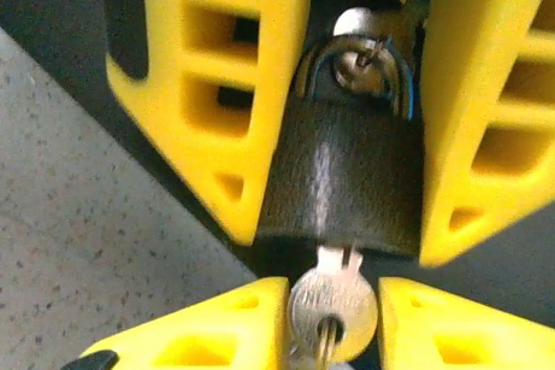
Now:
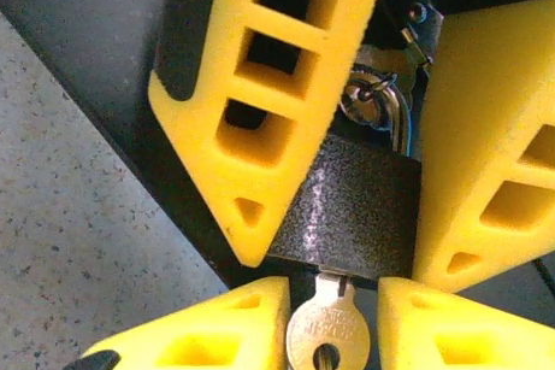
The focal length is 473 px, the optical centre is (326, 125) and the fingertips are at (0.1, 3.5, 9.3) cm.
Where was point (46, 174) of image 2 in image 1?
[104, 166]
